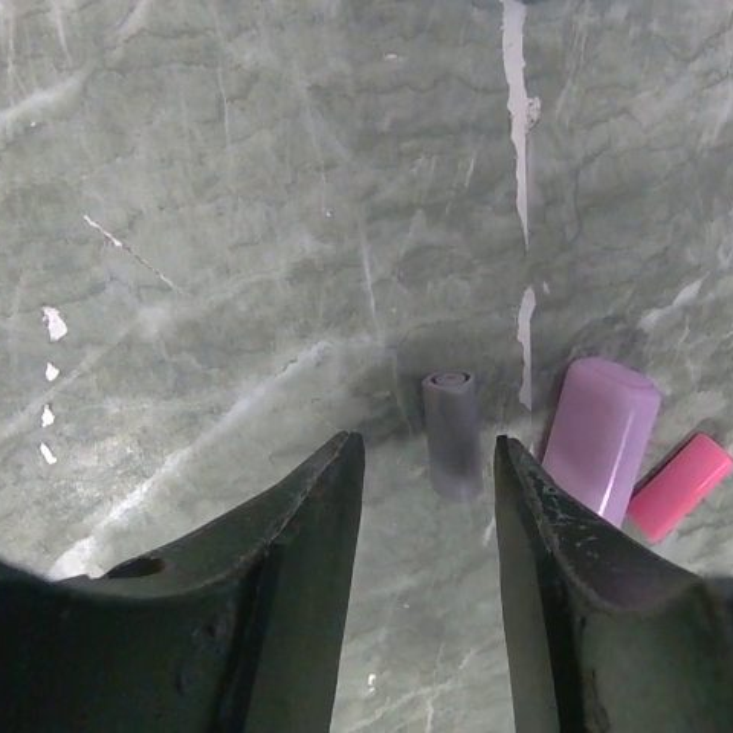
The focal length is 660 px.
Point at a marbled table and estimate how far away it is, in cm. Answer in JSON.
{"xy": [116, 184], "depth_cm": 12.8}
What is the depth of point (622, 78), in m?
0.140
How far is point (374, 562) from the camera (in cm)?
17.3
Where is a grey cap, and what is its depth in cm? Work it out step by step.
Location: (452, 434)
Edges: (426, 438), (479, 433)
Size in the image = √((479 - 426)² + (438 - 433)²) = 53 px
Physical size ≈ 1.3 cm
Depth = focal length × physical size / size in the image = 660 × 1.3 / 53 = 16.2 cm
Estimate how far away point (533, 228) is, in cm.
14.8
